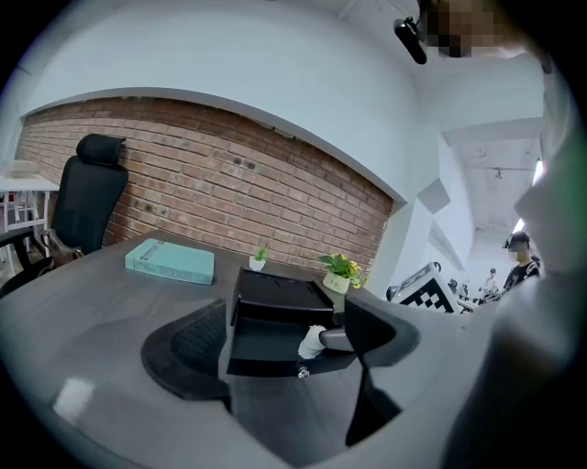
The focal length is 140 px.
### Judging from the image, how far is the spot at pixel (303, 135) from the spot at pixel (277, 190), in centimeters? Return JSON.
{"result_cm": 30.8}

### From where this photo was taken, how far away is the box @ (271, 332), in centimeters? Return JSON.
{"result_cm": 26.6}

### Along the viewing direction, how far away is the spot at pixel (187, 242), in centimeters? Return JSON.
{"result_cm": 56.1}

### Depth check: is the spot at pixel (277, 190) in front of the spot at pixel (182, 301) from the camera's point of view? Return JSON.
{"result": false}

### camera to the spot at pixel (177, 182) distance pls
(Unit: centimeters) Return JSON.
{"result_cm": 54.2}

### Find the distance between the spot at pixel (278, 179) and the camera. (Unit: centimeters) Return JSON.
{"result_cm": 69.2}

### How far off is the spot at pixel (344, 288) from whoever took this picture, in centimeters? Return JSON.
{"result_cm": 61.4}

